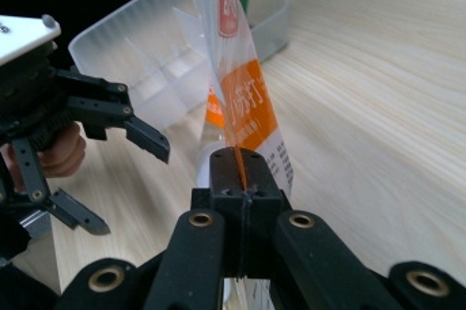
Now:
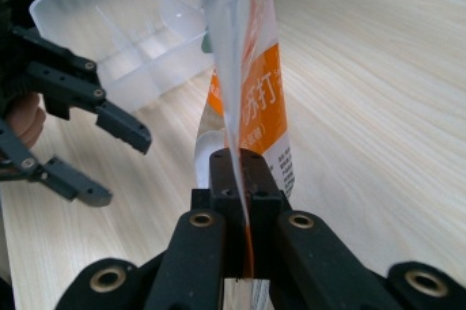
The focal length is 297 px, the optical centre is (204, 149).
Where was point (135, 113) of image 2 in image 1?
[164, 130]
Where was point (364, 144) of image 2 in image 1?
[396, 141]
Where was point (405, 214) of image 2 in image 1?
[447, 210]
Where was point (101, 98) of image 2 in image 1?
[128, 114]
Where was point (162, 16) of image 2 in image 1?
[186, 39]
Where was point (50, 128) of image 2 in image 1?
[91, 151]
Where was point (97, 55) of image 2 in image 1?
[129, 81]
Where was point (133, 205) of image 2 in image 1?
[166, 217]
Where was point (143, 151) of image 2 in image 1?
[165, 161]
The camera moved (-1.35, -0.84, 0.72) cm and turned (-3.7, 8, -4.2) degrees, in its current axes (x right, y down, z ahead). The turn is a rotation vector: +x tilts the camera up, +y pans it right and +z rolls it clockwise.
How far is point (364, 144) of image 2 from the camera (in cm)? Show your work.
In image 1: (396, 141)
Lens distortion: small
Without the rotation = (396, 141) rotated by (3.7, -8, 4.2) degrees = (343, 135)
Disparity in x = 343 - 364 = -21 px
Pixels from centre = 343 - 204 = 139 px
Depth = (focal length · move right - pixels from centre · move ahead) / disparity = (297 · (-1.35) - 139 · 0.72) / (-21) = (-400.95 - 100.08) / (-21) = -501.03 / (-21) = 23.9 cm
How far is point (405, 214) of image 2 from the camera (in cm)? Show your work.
In image 1: (447, 210)
Lens distortion: small
Without the rotation = (447, 210) rotated by (3.7, -8, 4.2) degrees = (378, 200)
Disparity in x = 378 - 405 = -27 px
Pixels from centre = 378 - 204 = 174 px
Depth = (focal length · move right - pixels from centre · move ahead) / disparity = (297 · (-1.35) - 174 · 0.72) / (-27) = (-400.95 - 125.28) / (-27) = -526.23 / (-27) = 19.5 cm
